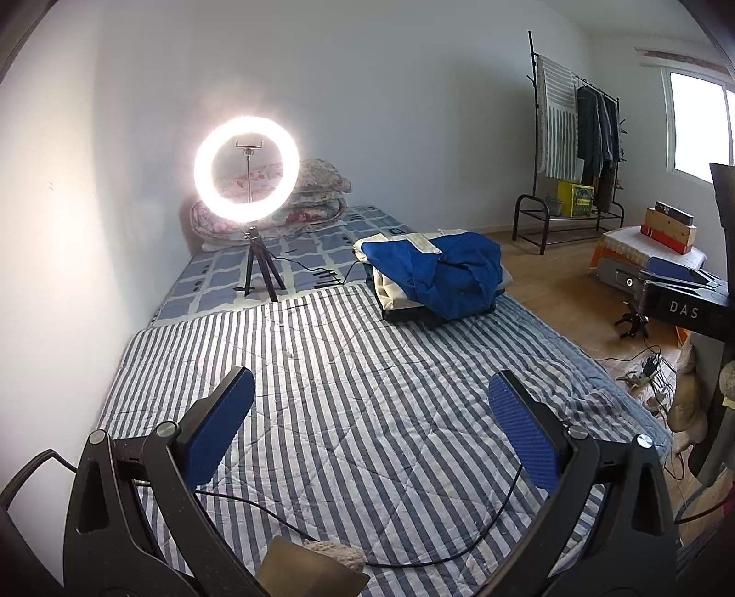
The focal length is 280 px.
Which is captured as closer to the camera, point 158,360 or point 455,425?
point 455,425

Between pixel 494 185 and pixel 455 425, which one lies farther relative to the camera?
pixel 494 185

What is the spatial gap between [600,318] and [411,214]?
148.5 cm

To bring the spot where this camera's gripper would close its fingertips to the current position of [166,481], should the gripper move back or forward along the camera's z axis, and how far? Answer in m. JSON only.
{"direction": "back", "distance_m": 0.089}

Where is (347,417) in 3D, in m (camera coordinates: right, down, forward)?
(-0.035, 0.210, 0.425)

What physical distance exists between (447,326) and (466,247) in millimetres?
200

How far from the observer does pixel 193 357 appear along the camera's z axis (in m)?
0.545

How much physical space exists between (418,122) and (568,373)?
187.0 centimetres

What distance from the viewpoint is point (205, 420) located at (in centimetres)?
7.1

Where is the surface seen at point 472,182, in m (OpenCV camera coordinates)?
(0.836, -0.861, 2.040)

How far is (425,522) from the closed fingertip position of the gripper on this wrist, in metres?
0.297

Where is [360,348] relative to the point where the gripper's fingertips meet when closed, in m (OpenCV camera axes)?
(-0.018, 0.089, 0.447)

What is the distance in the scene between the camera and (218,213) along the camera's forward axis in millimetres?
649

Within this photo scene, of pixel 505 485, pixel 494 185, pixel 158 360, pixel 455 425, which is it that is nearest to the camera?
pixel 505 485

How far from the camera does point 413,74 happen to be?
1537 millimetres

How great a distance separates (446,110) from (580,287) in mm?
1537

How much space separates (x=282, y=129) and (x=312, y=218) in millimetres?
713

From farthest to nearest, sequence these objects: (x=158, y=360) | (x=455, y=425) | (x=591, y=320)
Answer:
(x=591, y=320), (x=158, y=360), (x=455, y=425)

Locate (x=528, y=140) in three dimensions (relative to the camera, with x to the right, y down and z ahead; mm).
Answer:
(1427, -1336, 1960)

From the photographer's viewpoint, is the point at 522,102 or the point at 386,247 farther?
the point at 522,102

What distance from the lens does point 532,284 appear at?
56.99 inches

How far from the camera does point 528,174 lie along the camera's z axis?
211.7cm

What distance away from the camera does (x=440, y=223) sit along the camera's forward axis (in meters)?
2.138

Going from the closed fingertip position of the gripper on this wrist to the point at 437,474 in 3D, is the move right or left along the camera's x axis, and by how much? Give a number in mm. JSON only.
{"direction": "right", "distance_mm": 95}

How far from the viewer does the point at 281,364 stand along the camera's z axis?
0.537m

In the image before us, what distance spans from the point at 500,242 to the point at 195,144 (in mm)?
2279

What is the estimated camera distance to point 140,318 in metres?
0.664
